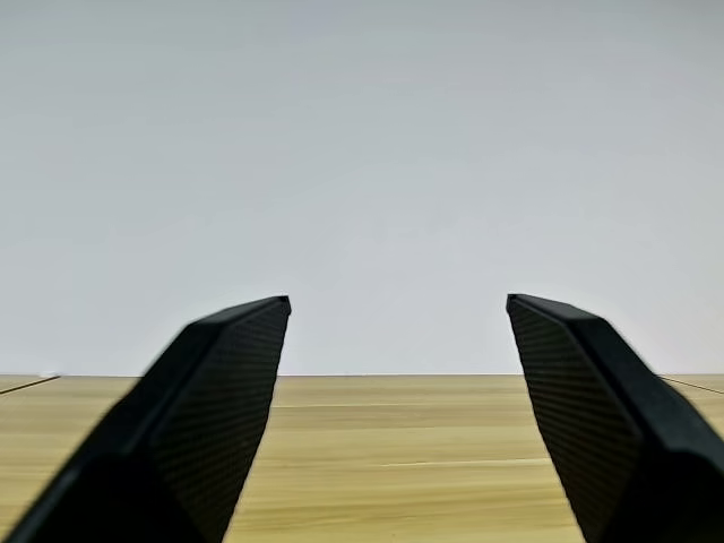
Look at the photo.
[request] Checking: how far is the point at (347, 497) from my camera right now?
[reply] 35.8 centimeters.
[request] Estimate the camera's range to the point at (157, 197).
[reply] 66.5 centimeters.
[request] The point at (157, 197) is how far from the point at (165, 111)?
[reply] 15.8 centimeters.
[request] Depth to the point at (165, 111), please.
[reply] 63.8 centimeters.
